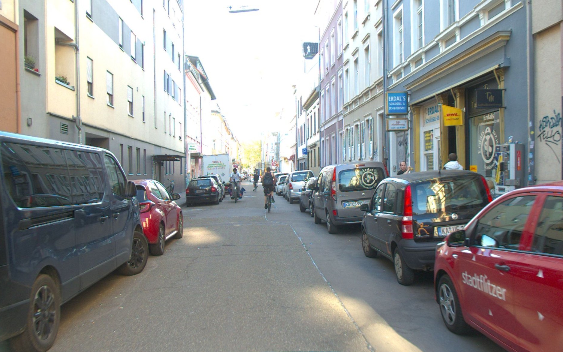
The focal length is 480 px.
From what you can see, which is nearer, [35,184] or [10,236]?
[10,236]

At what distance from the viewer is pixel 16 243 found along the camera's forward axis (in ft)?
12.8

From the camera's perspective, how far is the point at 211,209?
22.3m

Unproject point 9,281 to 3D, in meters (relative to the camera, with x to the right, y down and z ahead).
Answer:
(-2.13, 0.79, 3.81)

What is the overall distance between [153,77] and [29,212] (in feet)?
91.1

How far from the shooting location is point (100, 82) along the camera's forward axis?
64.6ft

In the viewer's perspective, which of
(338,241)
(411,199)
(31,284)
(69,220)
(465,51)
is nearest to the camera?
(31,284)

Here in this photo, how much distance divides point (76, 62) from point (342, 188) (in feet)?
35.1

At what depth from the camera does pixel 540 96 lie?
943cm

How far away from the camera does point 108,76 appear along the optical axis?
68.6ft

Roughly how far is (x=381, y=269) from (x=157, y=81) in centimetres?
2667

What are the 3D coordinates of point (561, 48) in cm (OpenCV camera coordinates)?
(512, -222, 882)

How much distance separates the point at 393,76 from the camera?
19.2 metres

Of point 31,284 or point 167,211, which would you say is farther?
point 167,211

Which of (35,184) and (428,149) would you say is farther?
(428,149)

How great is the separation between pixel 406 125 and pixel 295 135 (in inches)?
1960

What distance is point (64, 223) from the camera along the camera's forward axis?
16.2 feet

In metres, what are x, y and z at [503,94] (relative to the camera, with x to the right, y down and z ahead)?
(4.92, -1.71, 10.68)

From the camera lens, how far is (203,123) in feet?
201

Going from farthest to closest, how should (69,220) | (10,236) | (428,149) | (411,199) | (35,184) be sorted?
(428,149) > (411,199) > (69,220) > (35,184) > (10,236)

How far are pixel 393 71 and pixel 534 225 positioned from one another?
16109 mm

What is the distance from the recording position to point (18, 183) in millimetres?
4049

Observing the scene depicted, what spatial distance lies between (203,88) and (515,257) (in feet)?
200
